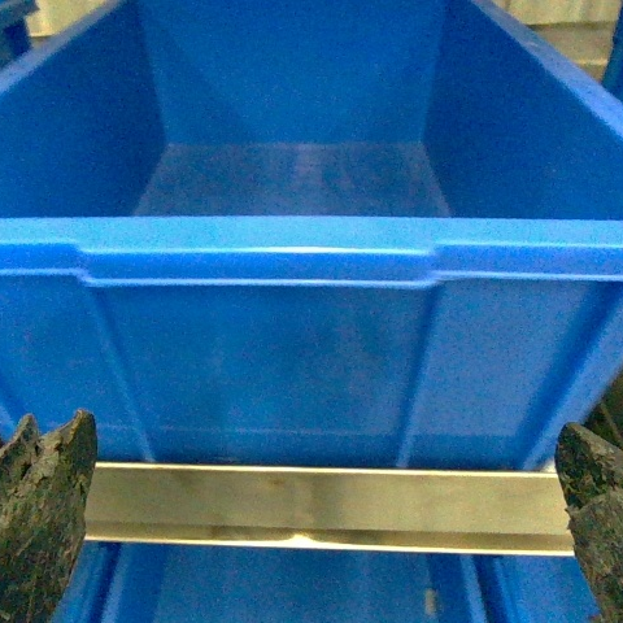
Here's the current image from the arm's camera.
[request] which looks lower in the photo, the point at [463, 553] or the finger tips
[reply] the point at [463, 553]
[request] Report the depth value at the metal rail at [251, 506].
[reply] 283 mm
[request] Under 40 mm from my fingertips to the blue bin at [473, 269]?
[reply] no
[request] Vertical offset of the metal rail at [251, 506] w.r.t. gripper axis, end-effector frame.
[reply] down 162 mm
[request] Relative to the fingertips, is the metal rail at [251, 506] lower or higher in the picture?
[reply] lower
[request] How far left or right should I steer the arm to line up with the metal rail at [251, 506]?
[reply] left 27 mm
